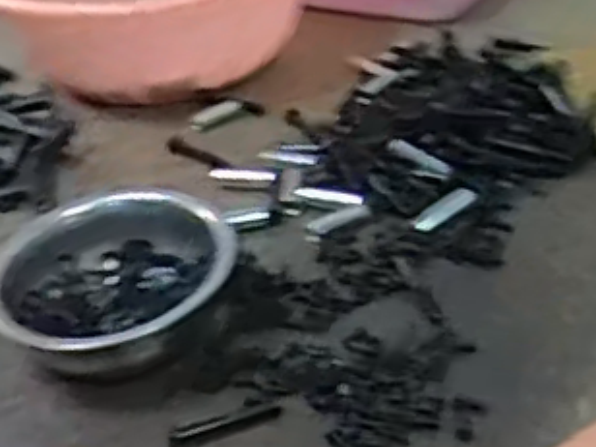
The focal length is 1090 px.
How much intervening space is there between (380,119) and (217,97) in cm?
21.2

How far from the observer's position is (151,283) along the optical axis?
83.8cm

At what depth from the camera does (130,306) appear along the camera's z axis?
2.655ft

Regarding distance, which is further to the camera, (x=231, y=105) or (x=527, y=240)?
(x=231, y=105)

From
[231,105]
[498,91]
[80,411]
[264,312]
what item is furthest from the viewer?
[231,105]

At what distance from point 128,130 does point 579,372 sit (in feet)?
1.79

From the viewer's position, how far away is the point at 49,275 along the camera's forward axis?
0.82m

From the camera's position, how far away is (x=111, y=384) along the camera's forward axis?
29.46 inches

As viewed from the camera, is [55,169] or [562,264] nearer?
[562,264]

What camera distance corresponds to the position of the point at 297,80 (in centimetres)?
117.0

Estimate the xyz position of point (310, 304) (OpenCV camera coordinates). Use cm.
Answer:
(0.9, 6.0, 80.9)

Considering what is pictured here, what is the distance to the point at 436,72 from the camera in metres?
1.12

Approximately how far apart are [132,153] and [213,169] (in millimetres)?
95

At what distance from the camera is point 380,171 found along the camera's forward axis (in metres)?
0.95

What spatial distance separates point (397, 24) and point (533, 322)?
1.889ft

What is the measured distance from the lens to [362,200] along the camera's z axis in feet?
3.01

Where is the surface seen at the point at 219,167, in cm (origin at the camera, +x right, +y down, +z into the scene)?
(-7.2, -5.2, 100.1)

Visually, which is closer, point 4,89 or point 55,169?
point 55,169

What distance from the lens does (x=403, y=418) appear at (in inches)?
27.43

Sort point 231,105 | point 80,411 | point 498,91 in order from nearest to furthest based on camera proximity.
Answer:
1. point 80,411
2. point 498,91
3. point 231,105

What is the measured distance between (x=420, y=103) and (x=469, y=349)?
1.093 feet

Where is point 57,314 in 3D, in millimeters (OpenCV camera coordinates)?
(-180, 68, 806)

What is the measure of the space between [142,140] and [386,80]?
260 millimetres
